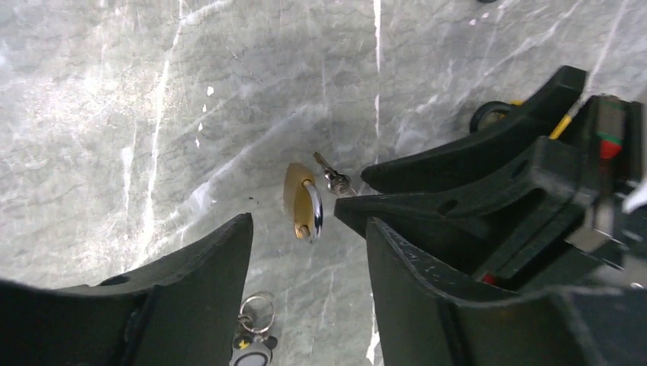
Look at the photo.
1. Distance from the end of the fingers to the silver key at (340, 187), please. [metres]
0.071 meters.
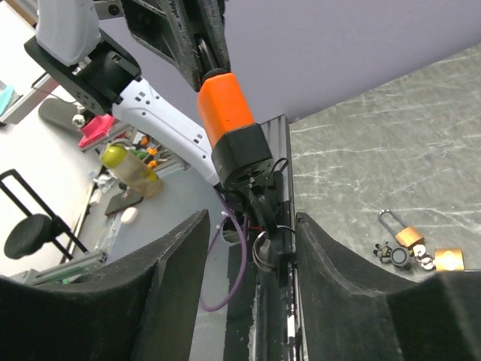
2. Distance from the end of the fingers to the brass padlock at (408, 236), please. [metres]
0.374 meters.
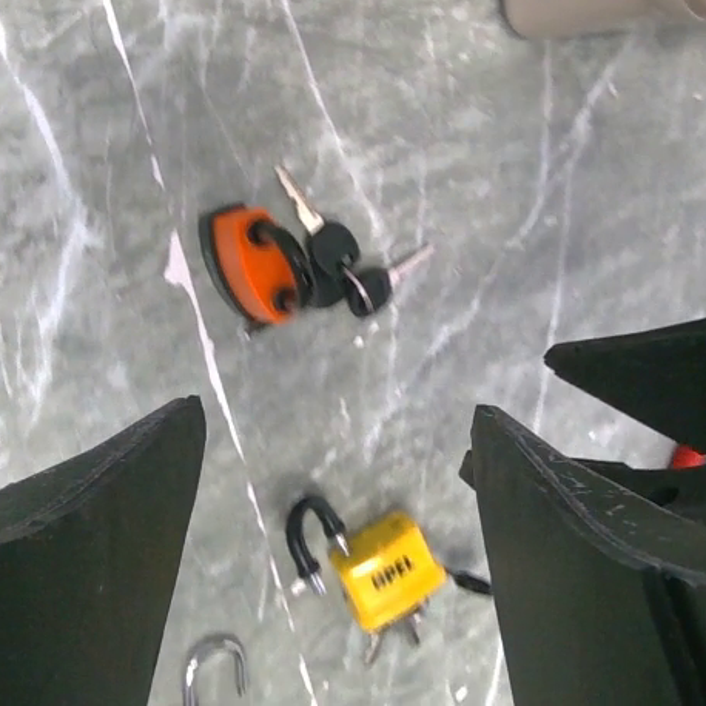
3. Distance from the end of the fingers to the black-headed key at (372, 282), please. [metres]
0.162 meters.
